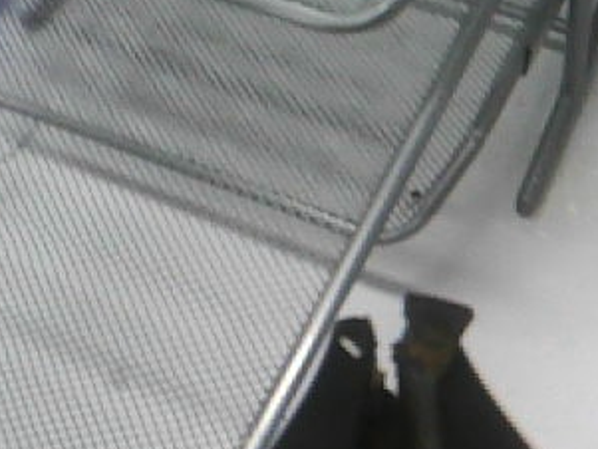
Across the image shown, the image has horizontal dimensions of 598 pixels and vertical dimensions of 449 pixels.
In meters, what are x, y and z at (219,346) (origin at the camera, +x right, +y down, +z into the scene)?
(-0.032, 0.049, 0.412)

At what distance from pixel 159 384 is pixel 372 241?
0.157 metres

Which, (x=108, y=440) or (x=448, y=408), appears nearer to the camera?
(x=448, y=408)

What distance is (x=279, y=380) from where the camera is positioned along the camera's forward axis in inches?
10.89

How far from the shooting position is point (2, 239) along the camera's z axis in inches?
18.08

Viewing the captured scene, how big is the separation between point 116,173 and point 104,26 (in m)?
0.091

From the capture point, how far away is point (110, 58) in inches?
19.54

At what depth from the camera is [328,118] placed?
0.450 metres

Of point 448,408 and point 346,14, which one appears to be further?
point 346,14

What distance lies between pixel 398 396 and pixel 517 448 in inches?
0.59

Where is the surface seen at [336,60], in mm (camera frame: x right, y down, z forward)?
(18, -79, 466)

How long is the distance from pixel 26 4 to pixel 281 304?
0.221 meters

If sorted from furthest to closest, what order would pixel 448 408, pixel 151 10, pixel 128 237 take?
1. pixel 151 10
2. pixel 128 237
3. pixel 448 408

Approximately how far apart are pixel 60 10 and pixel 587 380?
32.3 centimetres

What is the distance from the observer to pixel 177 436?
0.398m

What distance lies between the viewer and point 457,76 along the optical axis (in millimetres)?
302

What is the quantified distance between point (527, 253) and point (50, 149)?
0.230 metres

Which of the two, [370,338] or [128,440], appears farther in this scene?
[128,440]

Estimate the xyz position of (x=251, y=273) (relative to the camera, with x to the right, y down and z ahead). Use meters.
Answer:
(-0.020, 0.020, 0.425)

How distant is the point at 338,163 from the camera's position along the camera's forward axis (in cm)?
43.9

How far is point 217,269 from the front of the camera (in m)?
0.430

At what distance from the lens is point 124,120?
0.476 m

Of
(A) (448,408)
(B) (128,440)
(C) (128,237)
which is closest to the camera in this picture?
(A) (448,408)
